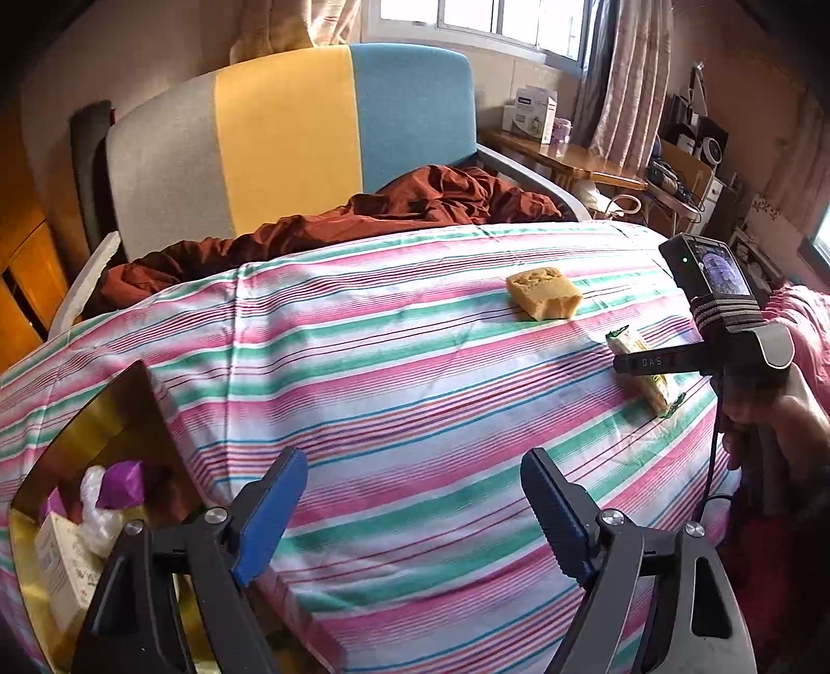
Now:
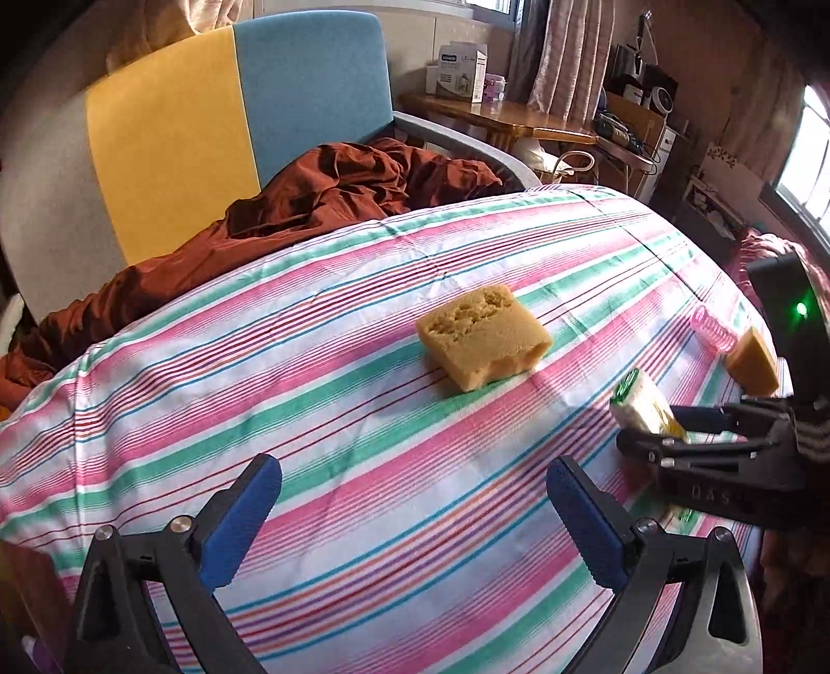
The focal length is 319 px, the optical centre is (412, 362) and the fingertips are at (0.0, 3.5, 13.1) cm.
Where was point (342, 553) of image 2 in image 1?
[458, 383]
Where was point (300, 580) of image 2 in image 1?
[431, 394]
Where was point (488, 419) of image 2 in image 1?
[544, 335]
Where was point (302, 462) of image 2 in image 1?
[438, 336]
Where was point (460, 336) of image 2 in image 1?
[532, 286]
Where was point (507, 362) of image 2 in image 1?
[556, 303]
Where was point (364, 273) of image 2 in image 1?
[471, 253]
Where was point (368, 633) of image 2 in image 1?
[469, 431]
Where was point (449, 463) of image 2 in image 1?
[522, 350]
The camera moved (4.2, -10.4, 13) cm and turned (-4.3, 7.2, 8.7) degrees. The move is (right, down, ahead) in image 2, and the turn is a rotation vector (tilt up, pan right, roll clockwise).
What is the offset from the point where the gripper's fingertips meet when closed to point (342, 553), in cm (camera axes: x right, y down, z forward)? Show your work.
Match in image 1: (458, 383)
Lens distortion: too large to triangulate
Depth ~ 13.9 cm
Right of the camera ~ -3.6 cm
Down from the camera ~ 9.7 cm
Offset = (right, down, depth) - fingertips = (-3.6, 9.7, 13.9) - (0.0, 3.5, 13.1) = (-3.6, 6.2, 0.8) cm
If I closed now, would that point be between the fingertips? no
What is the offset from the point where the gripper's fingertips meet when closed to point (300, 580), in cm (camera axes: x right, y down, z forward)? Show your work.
Match in image 1: (431, 394)
Lens distortion: too large to triangulate
Depth ~ 12.7 cm
Right of the camera ~ -5.7 cm
Down from the camera ~ 11.1 cm
Offset = (right, down, depth) - fingertips = (-5.7, 11.1, 12.7) - (0.0, 3.5, 13.1) = (-5.7, 7.6, -0.4) cm
If I closed now, would that point be between the fingertips? no
